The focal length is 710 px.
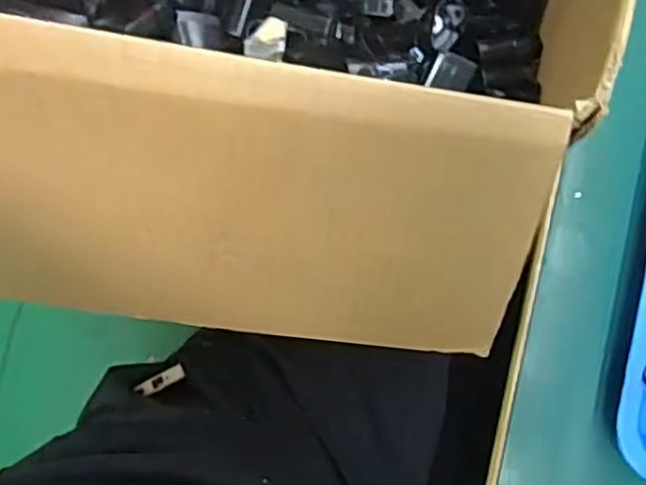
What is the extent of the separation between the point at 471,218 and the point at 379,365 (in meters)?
0.199

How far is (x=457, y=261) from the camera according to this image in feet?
1.270

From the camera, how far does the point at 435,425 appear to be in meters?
0.530

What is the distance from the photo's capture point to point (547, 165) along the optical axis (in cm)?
32.6

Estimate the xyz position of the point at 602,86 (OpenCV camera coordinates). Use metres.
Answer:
(0.128, -0.072, 0.310)

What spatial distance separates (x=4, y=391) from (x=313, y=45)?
31.8cm

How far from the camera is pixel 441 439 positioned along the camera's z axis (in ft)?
1.738

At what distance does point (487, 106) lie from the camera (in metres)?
0.321

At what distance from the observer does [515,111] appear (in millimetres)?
316

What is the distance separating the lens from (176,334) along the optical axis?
0.636 metres

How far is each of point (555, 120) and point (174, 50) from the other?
165 millimetres

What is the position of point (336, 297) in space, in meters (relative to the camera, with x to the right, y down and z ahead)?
(0.012, 0.033, 0.428)

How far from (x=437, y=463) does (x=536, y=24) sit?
1.191ft

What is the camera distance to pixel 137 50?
330 mm

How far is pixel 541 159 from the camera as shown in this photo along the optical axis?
32.4 cm

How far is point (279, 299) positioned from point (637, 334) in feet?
0.712

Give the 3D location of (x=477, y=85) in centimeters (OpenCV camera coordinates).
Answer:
(11.3, -11.1, 50.1)
